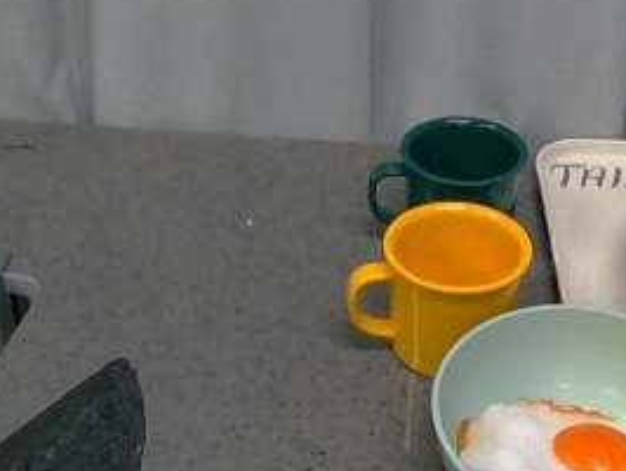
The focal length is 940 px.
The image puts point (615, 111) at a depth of 0.65 m.
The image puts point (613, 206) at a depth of 0.62 m.
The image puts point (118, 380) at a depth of 0.10 m.
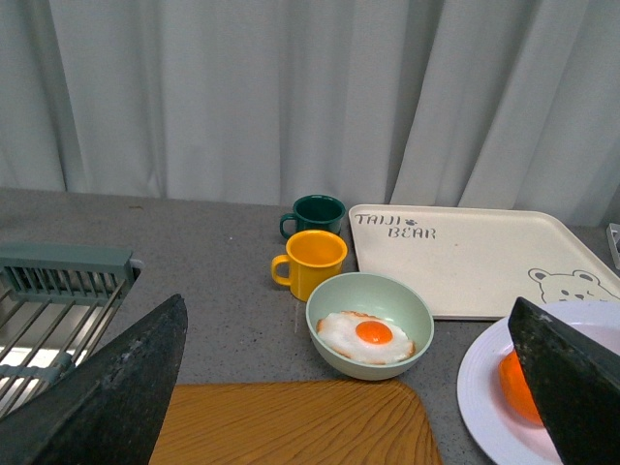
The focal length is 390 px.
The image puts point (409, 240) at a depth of 0.63 m.
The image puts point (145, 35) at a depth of 0.56 m.
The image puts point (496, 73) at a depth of 0.58 m.
